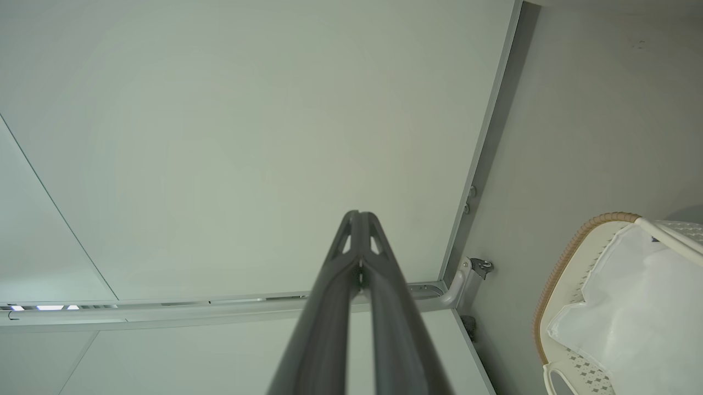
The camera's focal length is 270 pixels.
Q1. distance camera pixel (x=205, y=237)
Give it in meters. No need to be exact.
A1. 0.81 m

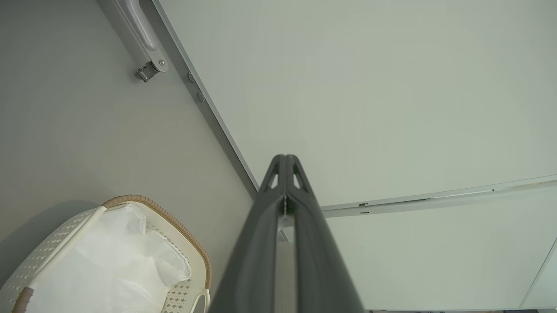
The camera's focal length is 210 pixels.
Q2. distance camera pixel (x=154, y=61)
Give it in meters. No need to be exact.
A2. 0.53 m

